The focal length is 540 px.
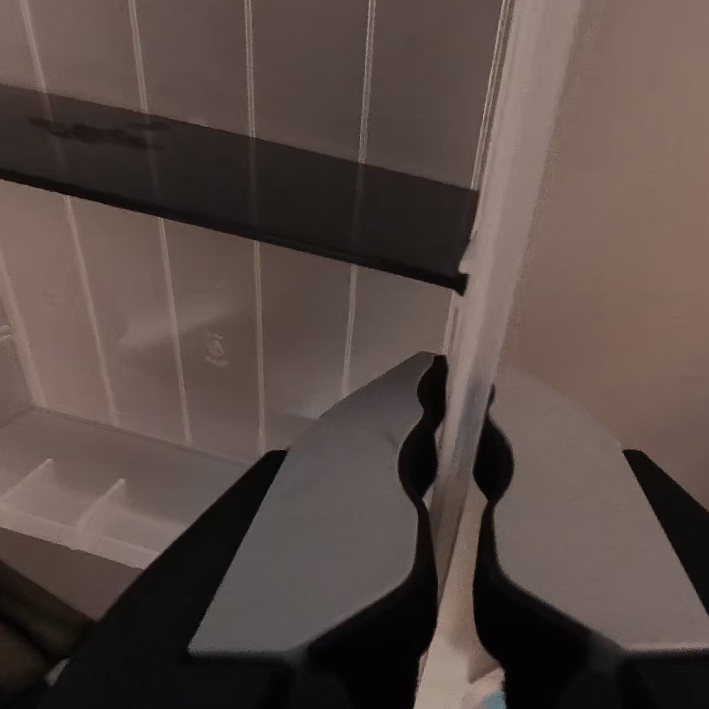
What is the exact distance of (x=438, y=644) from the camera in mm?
257

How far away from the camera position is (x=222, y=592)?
0.07 metres

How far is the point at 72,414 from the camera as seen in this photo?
26.6 cm

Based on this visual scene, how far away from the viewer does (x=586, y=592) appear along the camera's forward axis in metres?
0.06

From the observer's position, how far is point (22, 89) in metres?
0.20

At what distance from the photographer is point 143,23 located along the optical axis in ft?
0.58

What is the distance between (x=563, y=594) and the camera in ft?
0.21

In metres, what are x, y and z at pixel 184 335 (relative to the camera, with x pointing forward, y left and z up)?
(0.223, 0.061, 0.006)

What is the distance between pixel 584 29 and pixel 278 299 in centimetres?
12.4

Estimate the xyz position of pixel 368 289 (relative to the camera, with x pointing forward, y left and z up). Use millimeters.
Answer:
(186, -7, 21)

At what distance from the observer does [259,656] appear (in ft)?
0.21

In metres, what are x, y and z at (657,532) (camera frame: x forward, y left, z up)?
(0.070, -0.045, -0.026)

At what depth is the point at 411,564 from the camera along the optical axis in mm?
73
